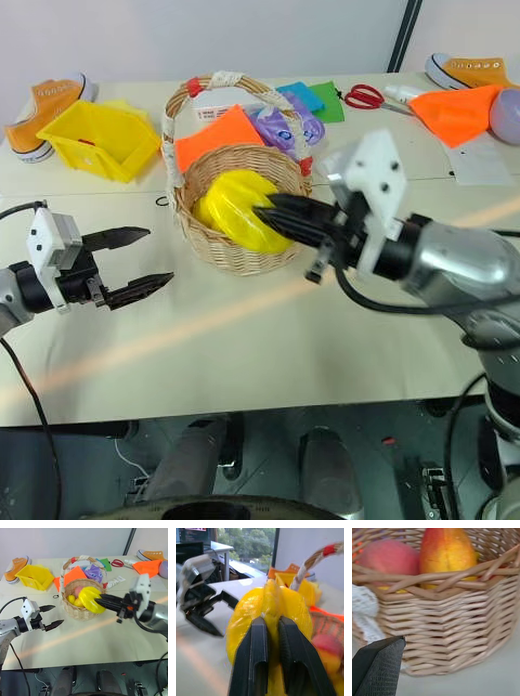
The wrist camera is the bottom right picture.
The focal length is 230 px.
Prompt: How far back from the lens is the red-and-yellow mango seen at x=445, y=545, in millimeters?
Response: It's about 201 mm away.

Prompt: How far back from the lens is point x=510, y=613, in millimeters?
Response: It's about 200 mm away.

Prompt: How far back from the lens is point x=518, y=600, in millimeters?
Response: It's about 201 mm away.

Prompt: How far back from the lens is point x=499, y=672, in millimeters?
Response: It's about 199 mm away.

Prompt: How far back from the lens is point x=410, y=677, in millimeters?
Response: It's about 209 mm away.

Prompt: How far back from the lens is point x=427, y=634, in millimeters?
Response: It's about 169 mm away.

